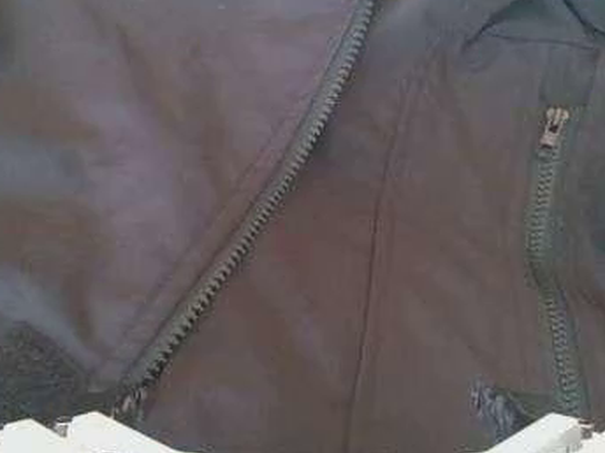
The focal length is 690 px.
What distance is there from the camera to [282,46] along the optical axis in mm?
302

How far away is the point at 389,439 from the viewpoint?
0.239 metres

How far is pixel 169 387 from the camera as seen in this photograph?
22.1 cm

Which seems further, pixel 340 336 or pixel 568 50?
pixel 568 50

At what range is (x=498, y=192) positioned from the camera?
0.313 metres

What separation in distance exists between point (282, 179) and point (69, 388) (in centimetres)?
11.2

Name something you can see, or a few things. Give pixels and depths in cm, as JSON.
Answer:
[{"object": "zipper", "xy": [285, 190], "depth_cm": 27.6}]

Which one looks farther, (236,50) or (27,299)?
(236,50)

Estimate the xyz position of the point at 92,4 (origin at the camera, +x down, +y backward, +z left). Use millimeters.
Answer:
(-94, -288, 89)

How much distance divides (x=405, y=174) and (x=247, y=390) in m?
0.124

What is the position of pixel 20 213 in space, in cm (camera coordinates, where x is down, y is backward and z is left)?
(-0.5, -23.4, 9.7)

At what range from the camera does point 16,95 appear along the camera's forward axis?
255mm

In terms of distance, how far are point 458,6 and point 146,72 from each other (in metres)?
0.154

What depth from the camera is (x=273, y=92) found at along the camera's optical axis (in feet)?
0.960

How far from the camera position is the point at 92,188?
9.69 inches

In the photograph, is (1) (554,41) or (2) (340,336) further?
(1) (554,41)

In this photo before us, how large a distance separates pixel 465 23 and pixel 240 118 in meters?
0.129

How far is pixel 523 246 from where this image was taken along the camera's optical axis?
0.302m
